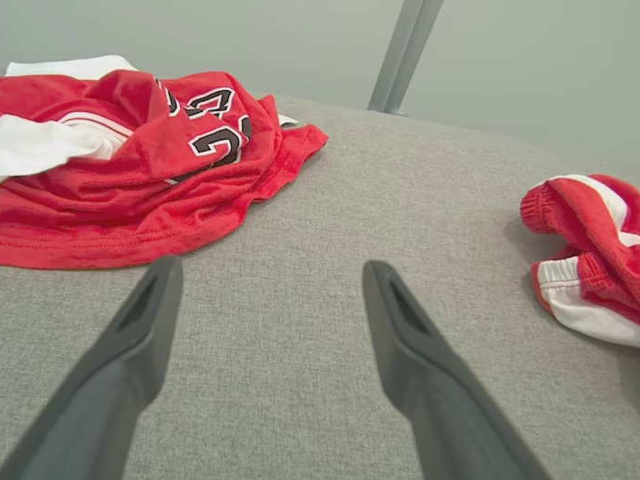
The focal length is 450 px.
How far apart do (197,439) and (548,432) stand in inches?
7.05

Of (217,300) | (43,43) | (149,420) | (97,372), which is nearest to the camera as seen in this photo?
(97,372)

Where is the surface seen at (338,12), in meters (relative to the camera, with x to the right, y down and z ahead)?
(0.027, -0.344, 0.694)

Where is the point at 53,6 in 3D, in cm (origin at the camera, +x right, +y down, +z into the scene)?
(-39.0, -34.6, 61.2)

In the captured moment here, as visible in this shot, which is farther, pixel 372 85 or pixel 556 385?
pixel 372 85

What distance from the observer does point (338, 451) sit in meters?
0.207

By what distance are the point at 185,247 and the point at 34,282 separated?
0.272 feet

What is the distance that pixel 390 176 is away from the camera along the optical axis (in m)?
0.379

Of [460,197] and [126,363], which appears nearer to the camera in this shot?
[126,363]

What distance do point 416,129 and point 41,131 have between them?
358 mm

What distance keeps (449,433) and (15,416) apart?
191 mm

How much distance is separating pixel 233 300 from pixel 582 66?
0.824 m

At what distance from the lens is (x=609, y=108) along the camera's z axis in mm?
884

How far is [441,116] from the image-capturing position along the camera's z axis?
85.2 cm

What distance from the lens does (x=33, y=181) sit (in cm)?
23.6

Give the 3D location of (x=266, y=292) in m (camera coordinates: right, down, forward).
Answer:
(-0.031, 0.030, 0.255)

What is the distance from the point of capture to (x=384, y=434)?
218 millimetres

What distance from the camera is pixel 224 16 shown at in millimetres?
667

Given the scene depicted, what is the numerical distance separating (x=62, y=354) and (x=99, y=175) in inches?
3.96

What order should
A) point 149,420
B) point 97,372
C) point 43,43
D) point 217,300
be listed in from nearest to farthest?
point 97,372 < point 149,420 < point 217,300 < point 43,43

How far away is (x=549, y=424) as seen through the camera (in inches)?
9.72

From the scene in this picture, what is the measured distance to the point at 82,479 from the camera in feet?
0.187

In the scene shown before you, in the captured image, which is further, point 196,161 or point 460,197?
point 460,197
